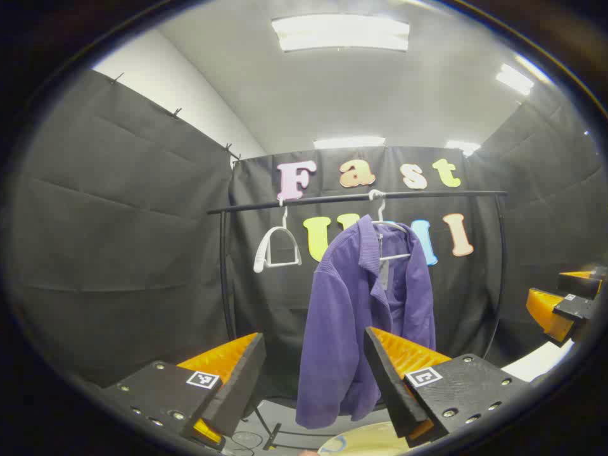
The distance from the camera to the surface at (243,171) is 1.51 meters.
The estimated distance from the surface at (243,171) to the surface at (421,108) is 2.41 meters.
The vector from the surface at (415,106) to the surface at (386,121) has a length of 0.56 meters.
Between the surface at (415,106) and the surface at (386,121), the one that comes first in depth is the surface at (415,106).
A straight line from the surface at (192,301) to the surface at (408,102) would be 3.13 meters long.
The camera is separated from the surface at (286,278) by 1.17 meters.
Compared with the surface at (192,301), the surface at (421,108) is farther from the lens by 0.93 meters.
